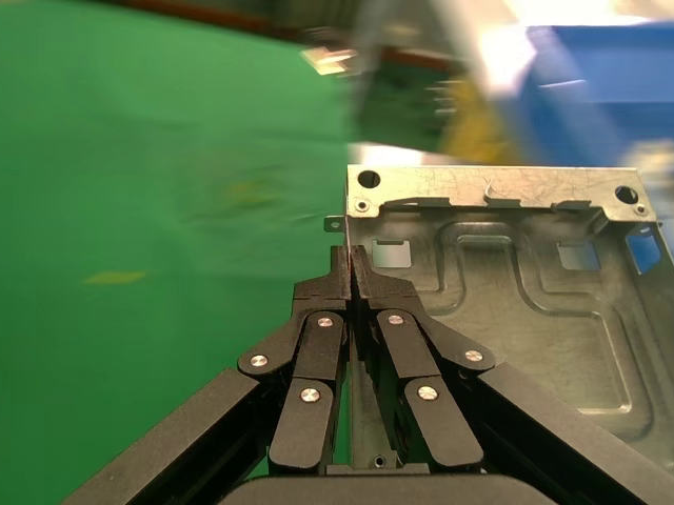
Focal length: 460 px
**Question:** Point (103, 173) — depth? (in cm) A rough figure will do.
**Answer:** Point (103, 173) appears at a camera distance of 59 cm.

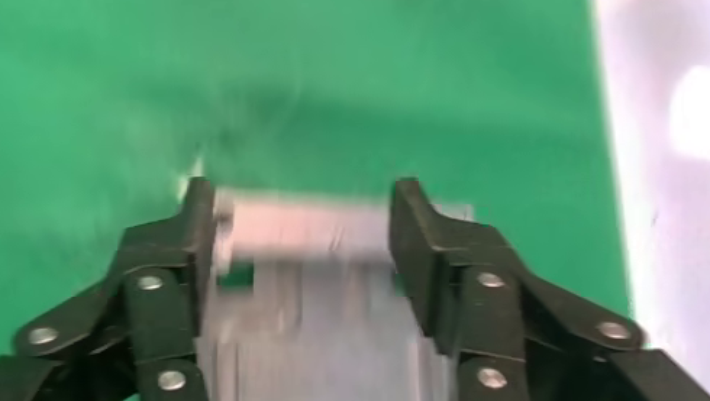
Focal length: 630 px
**Question:** Point (483, 65) — depth? (in cm) A rough figure will do.
**Answer:** Point (483, 65) appears at a camera distance of 37 cm.

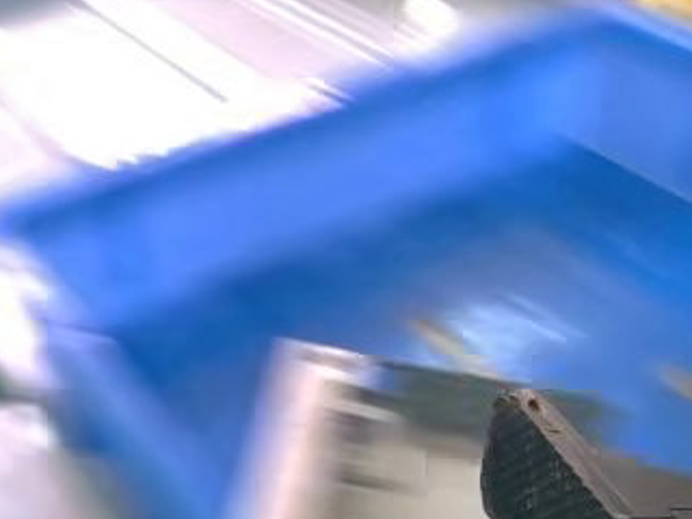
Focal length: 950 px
**Question:** Point (156, 453) — depth? (in cm) A rough figure will do.
**Answer:** Point (156, 453) appears at a camera distance of 26 cm.

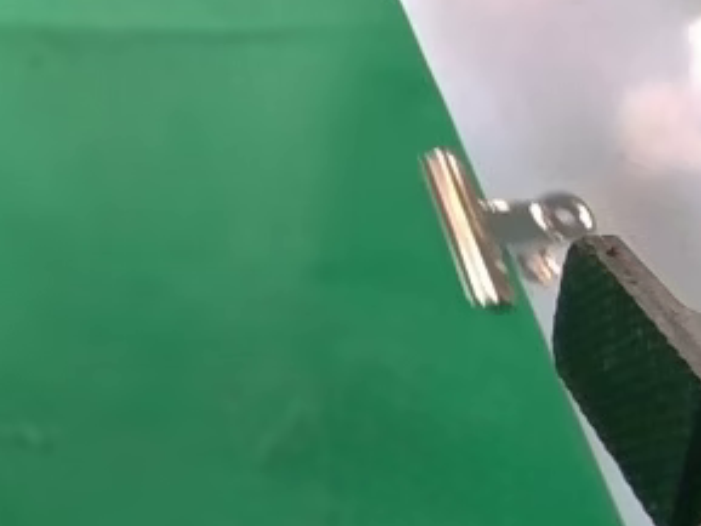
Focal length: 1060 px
**Question:** Point (687, 258) — depth? (in cm) A rough figure will do.
**Answer:** Point (687, 258) appears at a camera distance of 62 cm.

